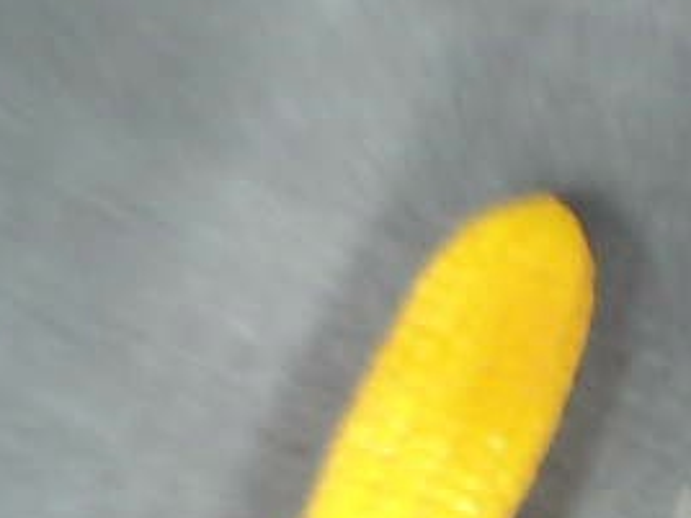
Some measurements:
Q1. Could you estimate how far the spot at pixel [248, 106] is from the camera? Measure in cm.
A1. 25.6 centimeters.

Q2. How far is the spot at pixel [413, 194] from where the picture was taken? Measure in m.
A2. 0.245 meters.

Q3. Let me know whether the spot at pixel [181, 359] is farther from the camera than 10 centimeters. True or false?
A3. True.

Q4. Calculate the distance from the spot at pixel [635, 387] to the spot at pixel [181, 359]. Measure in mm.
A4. 95 millimeters.

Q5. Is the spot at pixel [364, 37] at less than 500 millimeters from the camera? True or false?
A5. True.

